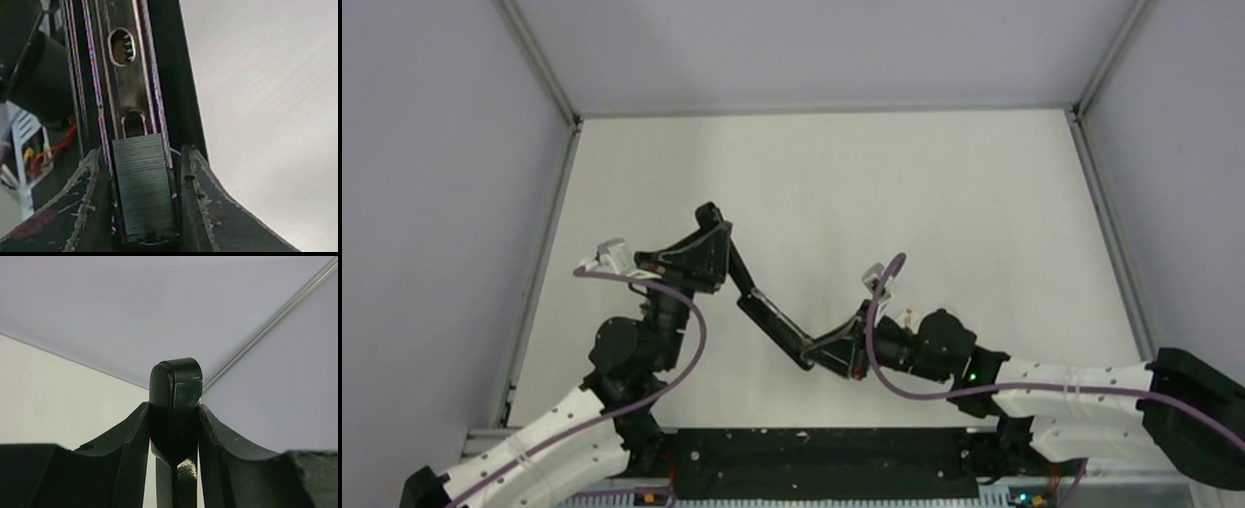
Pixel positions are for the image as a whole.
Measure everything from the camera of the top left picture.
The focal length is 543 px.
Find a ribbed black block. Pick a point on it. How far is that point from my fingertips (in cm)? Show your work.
Where the fingertips would meet: at (150, 162), depth ≈ 14.9 cm
Ribbed black block: at (143, 193), depth ≈ 13.4 cm
Ahead = object depth − fingertip depth = 13.4 − 14.9 = -1.5 cm
Right of the fingertips ≈ -0.1 cm
Down from the fingertips ≈ 0.6 cm
Distance = √(ahead² + right² + down²) = √((-1.5)² + (-0.1)² + 0.6²) = 1.6 cm
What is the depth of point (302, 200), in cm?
29.5
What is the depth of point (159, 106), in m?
0.143
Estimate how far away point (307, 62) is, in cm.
33.8
